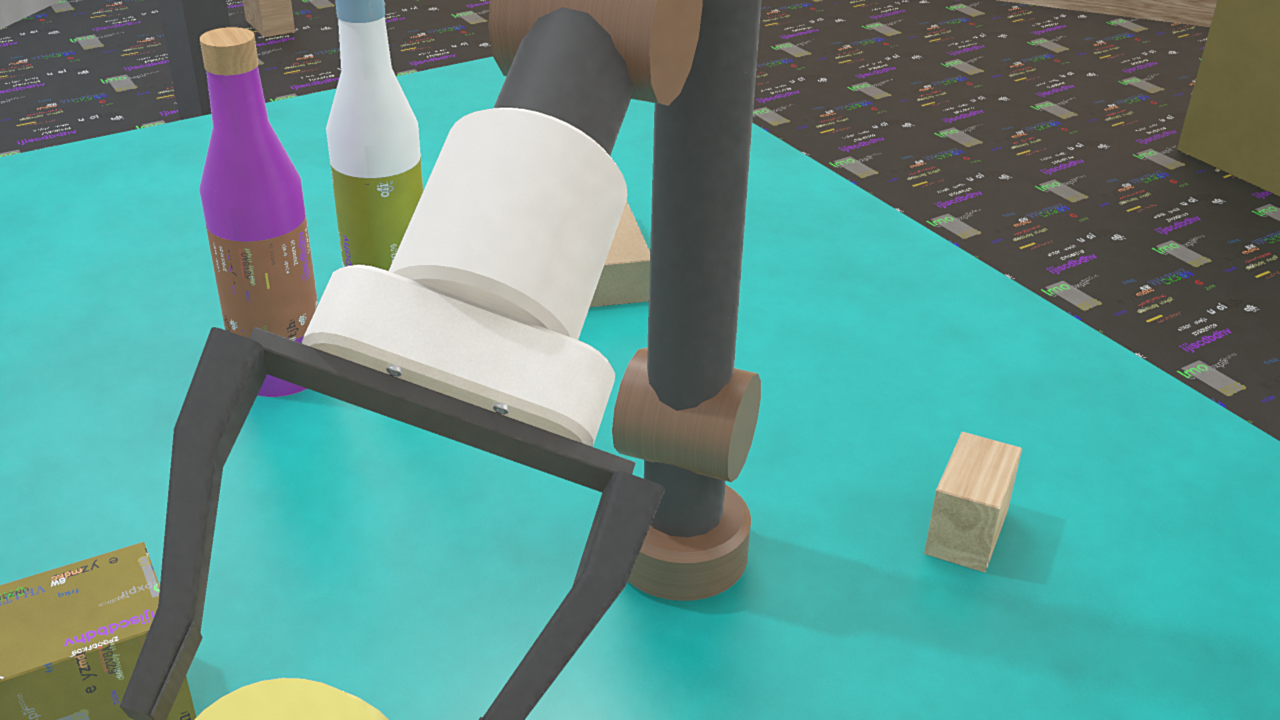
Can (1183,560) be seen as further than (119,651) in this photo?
Yes

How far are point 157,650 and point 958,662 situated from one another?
443 mm

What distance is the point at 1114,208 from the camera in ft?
8.651

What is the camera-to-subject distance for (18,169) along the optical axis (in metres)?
1.121

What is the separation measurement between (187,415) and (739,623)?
1.268 feet

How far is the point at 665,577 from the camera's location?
27.58 inches

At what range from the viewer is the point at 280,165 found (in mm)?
790

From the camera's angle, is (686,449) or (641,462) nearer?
(686,449)

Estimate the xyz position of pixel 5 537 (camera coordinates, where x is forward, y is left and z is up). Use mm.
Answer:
(743, 356, -100)

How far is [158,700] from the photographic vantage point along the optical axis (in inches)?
13.90

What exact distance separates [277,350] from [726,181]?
252 millimetres

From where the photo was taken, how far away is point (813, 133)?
2.902m

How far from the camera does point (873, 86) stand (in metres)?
3.129

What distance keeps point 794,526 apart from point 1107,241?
77.10 inches

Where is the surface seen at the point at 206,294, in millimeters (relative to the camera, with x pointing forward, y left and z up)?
(962, 315, 48)

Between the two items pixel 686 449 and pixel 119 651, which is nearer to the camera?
pixel 119 651

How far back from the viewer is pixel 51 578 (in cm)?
61.6
